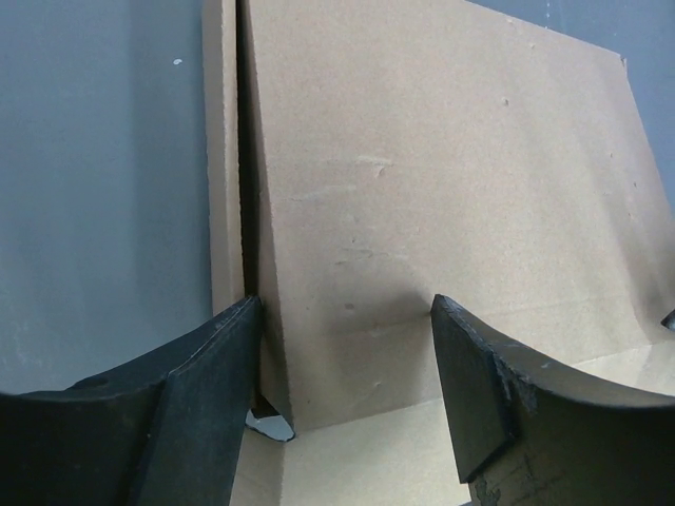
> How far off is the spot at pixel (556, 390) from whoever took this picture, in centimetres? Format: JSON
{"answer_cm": 6.7}
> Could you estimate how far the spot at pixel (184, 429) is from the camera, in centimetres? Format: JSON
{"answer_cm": 8.2}
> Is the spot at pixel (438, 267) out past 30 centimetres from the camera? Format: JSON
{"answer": false}
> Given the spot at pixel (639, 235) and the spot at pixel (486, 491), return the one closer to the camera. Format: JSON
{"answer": "spot at pixel (486, 491)"}
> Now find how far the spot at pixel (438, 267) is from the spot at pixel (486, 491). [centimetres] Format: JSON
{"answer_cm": 8.3}
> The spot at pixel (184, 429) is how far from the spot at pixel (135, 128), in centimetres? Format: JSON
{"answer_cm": 15.6}
